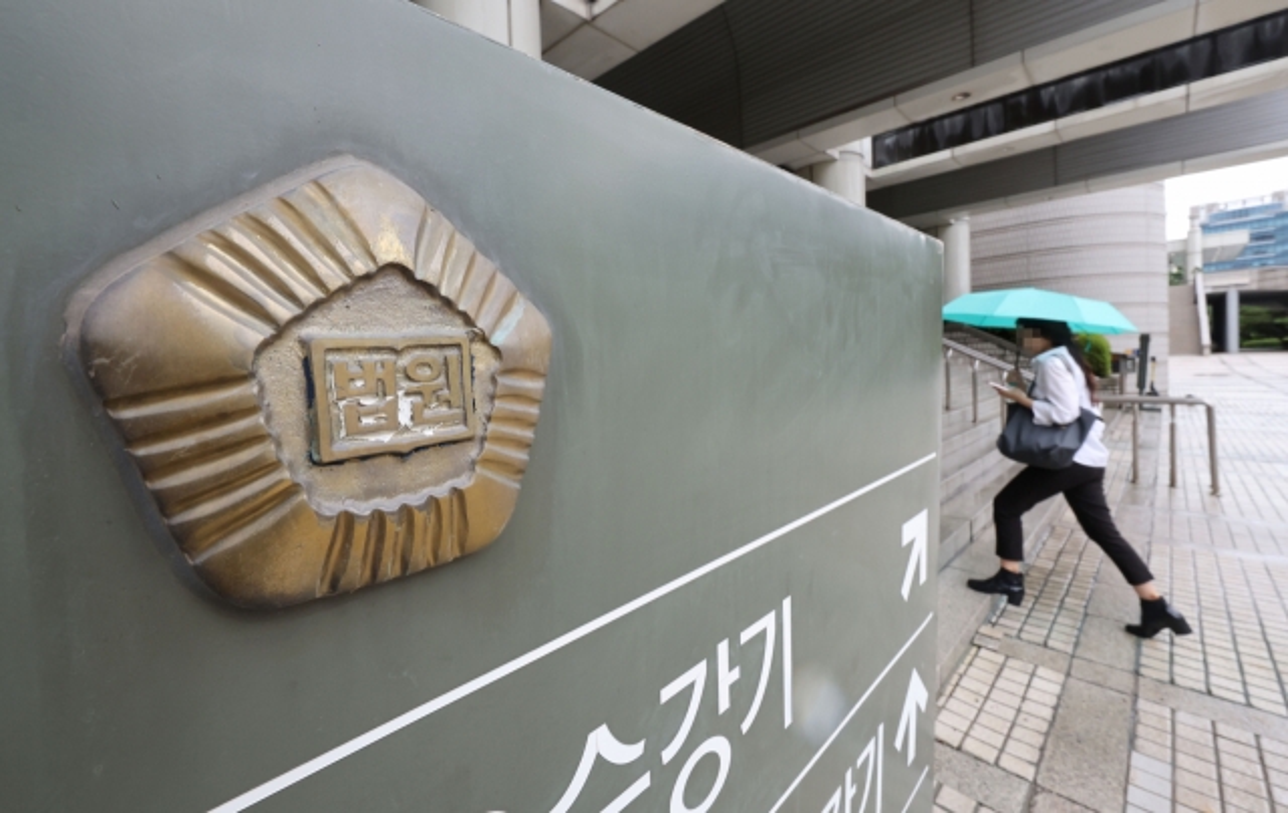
(1) Can u tell how long the green umbrella is
Give it in meters.
Solution: 1.10 metres
(2) need width of the woman walking
Give it in meters.
Solution: 0.49 metres
(3) Estimate the distance that separates the woman walking at pixel (1071, 481) and the green umbrella at pixel (1037, 308). Give it in meters.
Solution: 1.37 metres
